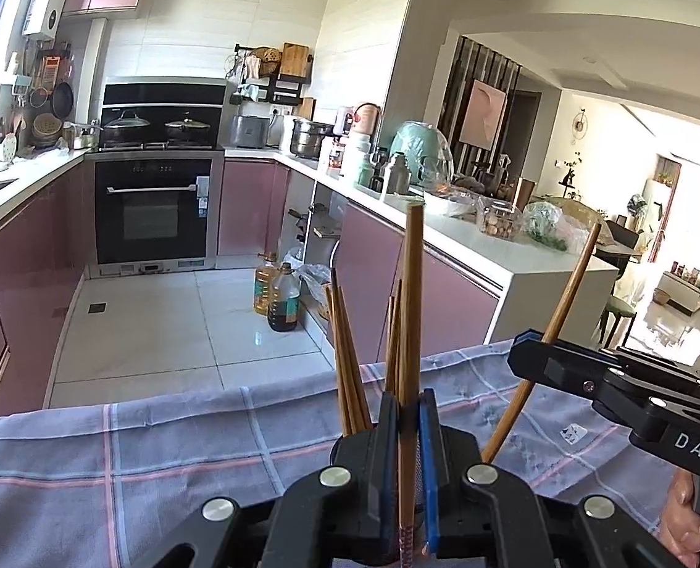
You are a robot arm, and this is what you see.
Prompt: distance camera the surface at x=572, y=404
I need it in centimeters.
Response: 47.5 cm.

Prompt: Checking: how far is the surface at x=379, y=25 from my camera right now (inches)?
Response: 69.1 in.

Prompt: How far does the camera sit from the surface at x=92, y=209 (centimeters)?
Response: 187.0 cm.

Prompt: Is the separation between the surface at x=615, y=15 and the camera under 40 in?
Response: No.

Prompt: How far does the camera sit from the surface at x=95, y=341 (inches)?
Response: 60.3 in.

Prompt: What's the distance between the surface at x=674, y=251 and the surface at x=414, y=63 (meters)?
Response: 4.979 m.

